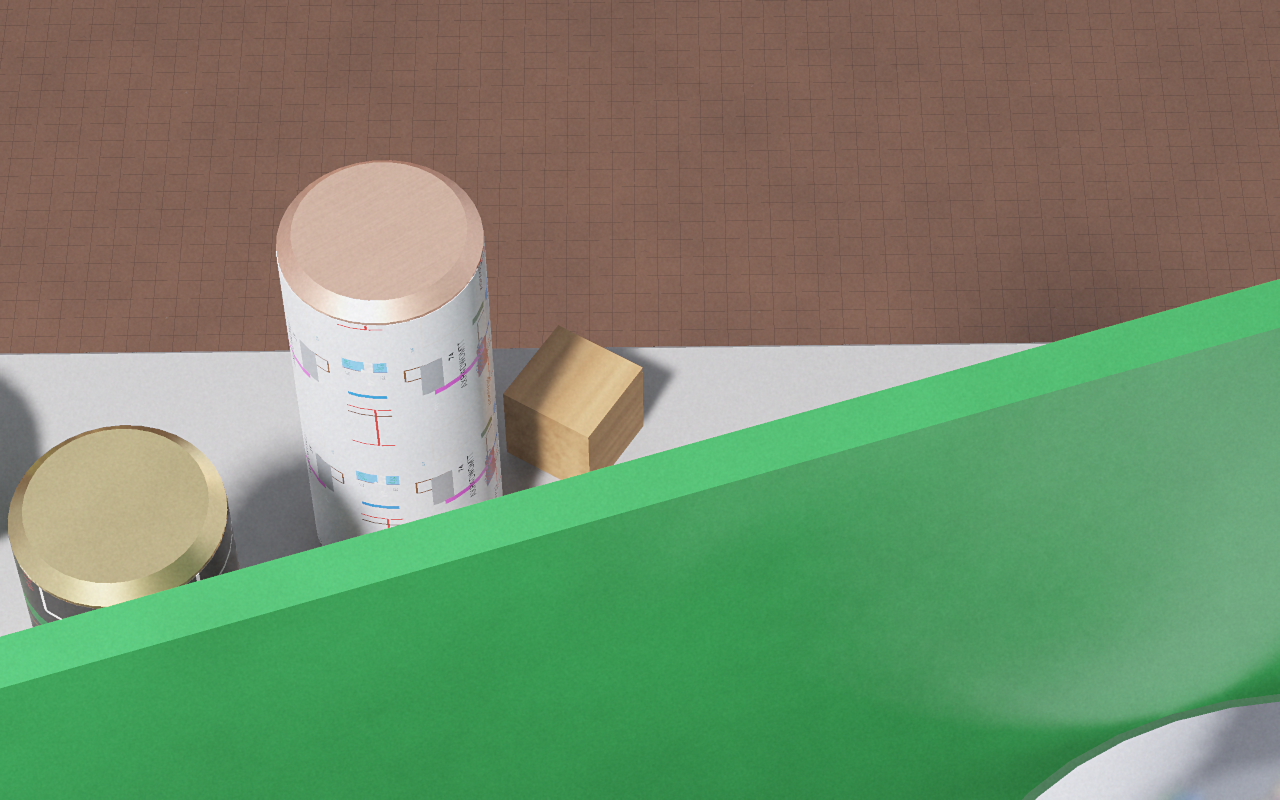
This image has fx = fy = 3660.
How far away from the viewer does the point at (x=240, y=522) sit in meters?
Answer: 1.04 m
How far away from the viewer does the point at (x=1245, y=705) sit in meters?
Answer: 0.93 m
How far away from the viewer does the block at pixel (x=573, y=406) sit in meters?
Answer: 1.03 m
